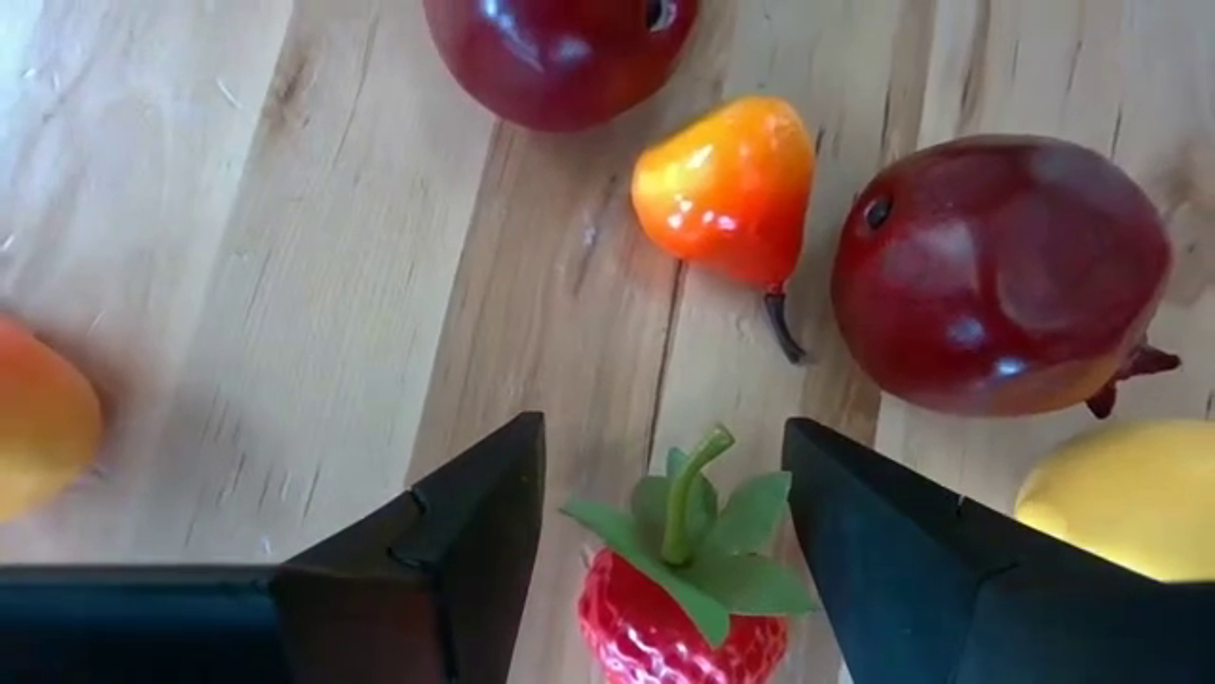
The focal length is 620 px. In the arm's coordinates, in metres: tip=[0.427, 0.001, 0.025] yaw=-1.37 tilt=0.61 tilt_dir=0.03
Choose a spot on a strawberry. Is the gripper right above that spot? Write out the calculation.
Strawberry: at (680, 582)
Going straight down, the gripper lands at: (666, 455)
Offset right in the picture ≈ -0.002 m
Offset up in the picture ≈ -0.020 m
Picture right, in the arm's axes = (cos(yaw), sin(yaw)) = (cos(-1.37), sin(-1.37)) = (0.199, -0.980)
Picture up, in the arm's axes = (-sin(yaw), cos(yaw)) = (0.980, 0.199)
Move = offset right * picture right + offset up * picture up = -0.002 * (0.199, -0.980) + (-0.020) * (0.980, 0.199) = (-0.020, -0.002) m
Goal = tip + move = (0.427, 0.001) + (-0.020, -0.002) = (0.407, -0.001) m
Distance to move = sqrt((-0.020)^2 + (-0.002)^2) = 0.02010 m
Lined up (within 0.02 m)? 0.02010 >= 0.02, so no
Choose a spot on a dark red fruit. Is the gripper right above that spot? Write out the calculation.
Dark red fruit: at (997, 270)
Going straight down, the gripper lands at: (666, 455)
Offset right in the picture ≈ 0.041 m
Offset up in the picture ≈ 0.022 m
Picture right, in the arm's axes = (cos(yaw), sin(yaw)) = (cos(-1.37), sin(-1.37)) = (0.199, -0.980)
Picture up, in the arm's axes = (-sin(yaw), cos(yaw)) = (0.980, 0.199)
Move = offset right * picture right + offset up * picture up = 0.041 * (0.199, -0.980) + 0.022 * (0.980, 0.199) = (0.030, -0.036) m
Goal = tip + move = (0.427, 0.001) + (0.030, -0.036) = (0.457, -0.035) m
Distance to move = sqrt(0.030^2 + (-0.036)^2) = 0.047 m
Lined up (within 0.02 m)? 0.047 >= 0.02, so no
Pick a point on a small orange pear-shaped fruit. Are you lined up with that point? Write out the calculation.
Small orange pear-shaped fruit: at (731, 187)
Going straight down, the gripper lands at: (666, 455)
Offset right in the picture ≈ 0.007 m
Offset up in the picture ≈ 0.040 m
Picture right, in the arm's axes = (cos(yaw), sin(yaw)) = (cos(-1.37), sin(-1.37)) = (0.199, -0.980)
Picture up, in the arm's axes = (-sin(yaw), cos(yaw)) = (0.980, 0.199)
Move = offset right * picture right + offset up * picture up = 0.007 * (0.199, -0.980) + 0.040 * (0.980, 0.199) = (0.041, 0.001) m
Goal = tip + move = (0.427, 0.001) + (0.041, 0.001) = (0.468, 0.002) m
Distance to move = sqrt(0.041^2 + 0.001^2) = 0.041 m
Lined up (within 0.02 m)? 0.041 >= 0.02, so no
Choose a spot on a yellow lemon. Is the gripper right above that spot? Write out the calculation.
Yellow lemon: at (1126, 498)
Going straight down, the gripper lands at: (666, 455)
Offset right in the picture ≈ 0.067 m
Offset up in the picture ≈ -0.008 m
Picture right, in the arm's axes = (cos(yaw), sin(yaw)) = (cos(-1.37), sin(-1.37)) = (0.199, -0.980)
Picture up, in the arm's axes = (-sin(yaw), cos(yaw)) = (0.980, 0.199)
Move = offset right * picture right + offset up * picture up = 0.067 * (0.199, -0.980) + (-0.008) * (0.980, 0.199) = (0.005, -0.067) m
Goal = tip + move = (0.427, 0.001) + (0.005, -0.067) = (0.432, -0.066) m
Distance to move = sqrt(0.005^2 + (-0.067)^2) = 0.067 m
Lined up (within 0.02 m)? 0.067 >= 0.02, so no
